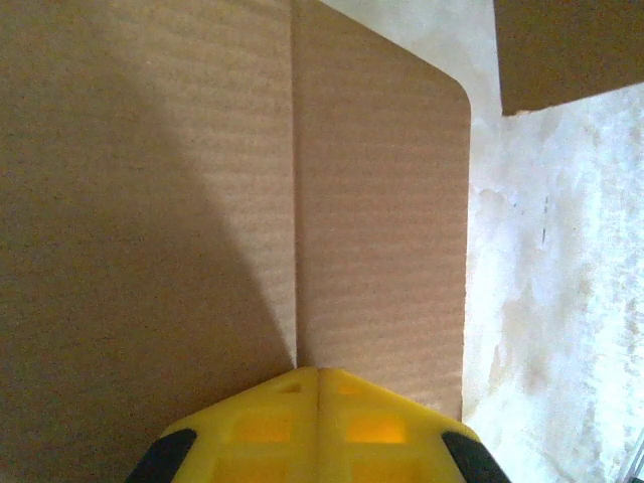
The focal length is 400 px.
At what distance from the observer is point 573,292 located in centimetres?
21.1

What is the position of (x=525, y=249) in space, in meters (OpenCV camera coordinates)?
(0.091, 0.002, 0.170)

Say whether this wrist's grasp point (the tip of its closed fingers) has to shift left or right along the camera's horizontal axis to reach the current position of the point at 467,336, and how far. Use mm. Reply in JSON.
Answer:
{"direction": "right", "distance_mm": 55}

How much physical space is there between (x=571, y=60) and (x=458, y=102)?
0.053 meters

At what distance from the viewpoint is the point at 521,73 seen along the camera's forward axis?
5.80 inches

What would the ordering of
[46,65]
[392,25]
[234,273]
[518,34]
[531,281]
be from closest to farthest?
1. [46,65]
2. [234,273]
3. [392,25]
4. [518,34]
5. [531,281]

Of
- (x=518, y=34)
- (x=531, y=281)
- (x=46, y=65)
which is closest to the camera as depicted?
(x=46, y=65)

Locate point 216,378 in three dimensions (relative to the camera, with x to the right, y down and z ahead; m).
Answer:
(-0.020, 0.027, 0.080)

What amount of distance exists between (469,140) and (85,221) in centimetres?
11.8

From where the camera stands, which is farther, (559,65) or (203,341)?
(559,65)

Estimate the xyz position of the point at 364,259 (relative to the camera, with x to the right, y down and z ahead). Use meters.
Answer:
(0.013, 0.004, 0.105)

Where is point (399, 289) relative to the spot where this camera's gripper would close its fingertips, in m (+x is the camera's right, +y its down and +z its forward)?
(0.023, -0.022, 0.020)

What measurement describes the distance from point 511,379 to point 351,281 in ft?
0.371

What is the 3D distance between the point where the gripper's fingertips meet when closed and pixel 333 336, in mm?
13

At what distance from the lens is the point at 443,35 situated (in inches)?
4.86

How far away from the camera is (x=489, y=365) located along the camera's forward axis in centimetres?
15.6

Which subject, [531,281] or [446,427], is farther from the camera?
[531,281]

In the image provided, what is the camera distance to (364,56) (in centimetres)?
10.1

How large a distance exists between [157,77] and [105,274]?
35mm

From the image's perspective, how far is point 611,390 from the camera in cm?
27.1

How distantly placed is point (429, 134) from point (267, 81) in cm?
5.7

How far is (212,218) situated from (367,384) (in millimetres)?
46

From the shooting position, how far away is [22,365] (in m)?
0.060

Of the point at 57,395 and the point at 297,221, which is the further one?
the point at 297,221

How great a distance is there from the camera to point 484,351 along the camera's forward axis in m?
0.153

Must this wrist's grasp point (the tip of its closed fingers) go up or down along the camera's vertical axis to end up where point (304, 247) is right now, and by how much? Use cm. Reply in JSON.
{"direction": "up", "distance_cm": 3.4}

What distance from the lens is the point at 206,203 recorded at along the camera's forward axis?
7.7 centimetres
